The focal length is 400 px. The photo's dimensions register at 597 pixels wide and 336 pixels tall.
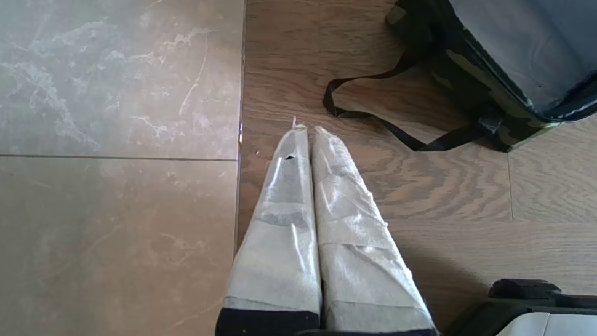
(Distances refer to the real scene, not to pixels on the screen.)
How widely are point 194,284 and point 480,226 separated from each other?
0.462 meters

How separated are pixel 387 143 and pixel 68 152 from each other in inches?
21.02

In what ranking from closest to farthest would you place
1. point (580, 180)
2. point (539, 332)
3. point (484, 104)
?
1. point (539, 332)
2. point (484, 104)
3. point (580, 180)

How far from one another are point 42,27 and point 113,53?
0.477 feet

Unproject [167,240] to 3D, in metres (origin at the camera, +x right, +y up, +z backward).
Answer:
(-0.211, -0.116, -0.624)

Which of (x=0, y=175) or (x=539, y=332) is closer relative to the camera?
(x=539, y=332)

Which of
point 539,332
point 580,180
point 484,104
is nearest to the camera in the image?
point 539,332

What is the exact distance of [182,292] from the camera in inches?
24.00

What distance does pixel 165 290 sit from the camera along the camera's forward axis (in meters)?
0.610

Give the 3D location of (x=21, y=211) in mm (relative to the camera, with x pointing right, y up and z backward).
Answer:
(-461, -72, -627)

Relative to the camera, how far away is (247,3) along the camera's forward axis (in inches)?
27.83

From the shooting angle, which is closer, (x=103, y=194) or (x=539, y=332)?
(x=539, y=332)

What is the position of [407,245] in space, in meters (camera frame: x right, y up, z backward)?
(0.169, -0.121, -0.648)

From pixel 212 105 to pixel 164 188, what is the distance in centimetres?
16.0

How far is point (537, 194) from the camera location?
0.670 m

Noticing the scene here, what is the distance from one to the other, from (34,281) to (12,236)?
0.277 ft

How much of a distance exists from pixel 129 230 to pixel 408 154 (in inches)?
18.52

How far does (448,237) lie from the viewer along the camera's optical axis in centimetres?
65.4

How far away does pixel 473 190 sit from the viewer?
26.25 inches

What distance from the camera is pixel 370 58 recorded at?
0.698 m

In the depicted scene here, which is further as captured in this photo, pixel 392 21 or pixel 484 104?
pixel 392 21

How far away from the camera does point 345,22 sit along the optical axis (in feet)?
2.322

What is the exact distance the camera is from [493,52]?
2.286 feet
